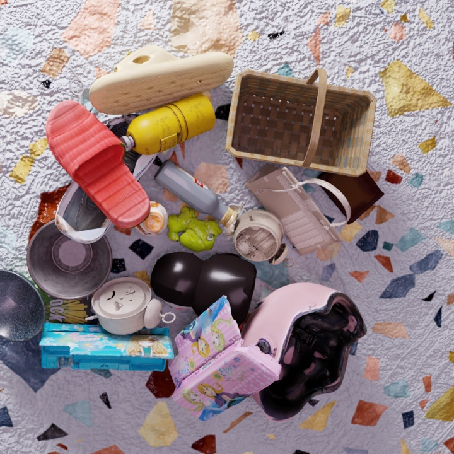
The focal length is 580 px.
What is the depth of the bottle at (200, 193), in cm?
104.0
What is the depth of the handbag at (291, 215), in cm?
100.4
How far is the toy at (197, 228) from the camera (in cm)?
106.8
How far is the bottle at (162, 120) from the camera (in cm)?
99.2
